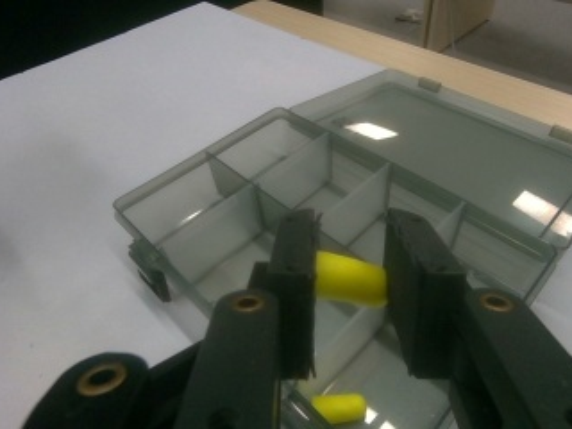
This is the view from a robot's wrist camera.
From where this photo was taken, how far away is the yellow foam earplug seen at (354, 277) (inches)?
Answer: 3.6 inches from the camera.
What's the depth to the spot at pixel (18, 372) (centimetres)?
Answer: Maybe 21.2 centimetres.
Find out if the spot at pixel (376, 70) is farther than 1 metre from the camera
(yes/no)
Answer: no
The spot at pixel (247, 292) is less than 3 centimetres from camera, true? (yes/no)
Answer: no
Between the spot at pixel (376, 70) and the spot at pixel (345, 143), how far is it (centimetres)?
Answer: They're about 17.9 centimetres apart.
